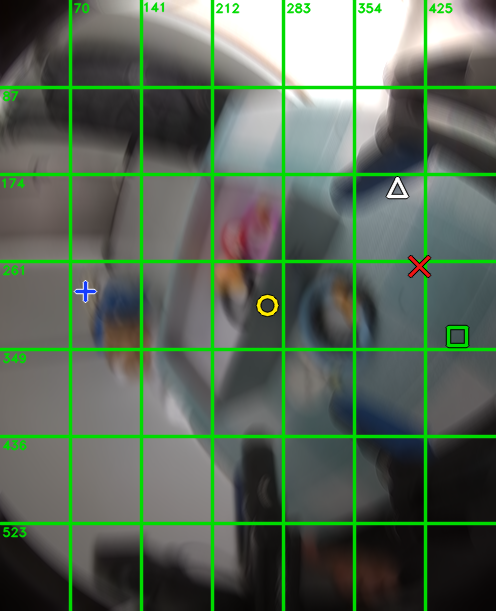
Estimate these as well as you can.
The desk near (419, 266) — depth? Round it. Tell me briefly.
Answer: Looks like 0.12 m.
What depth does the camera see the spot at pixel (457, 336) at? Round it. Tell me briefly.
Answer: Around 0.11 m.
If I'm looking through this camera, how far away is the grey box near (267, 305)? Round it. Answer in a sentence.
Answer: I'd estimate 0.14 m.
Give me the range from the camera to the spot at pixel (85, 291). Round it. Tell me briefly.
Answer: Approximately 1.16 m.
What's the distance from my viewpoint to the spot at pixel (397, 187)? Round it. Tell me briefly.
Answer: Roughly 0.13 m from the viewpoint.
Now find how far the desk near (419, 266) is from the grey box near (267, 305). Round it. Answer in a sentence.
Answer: That's roughly 0.10 m.
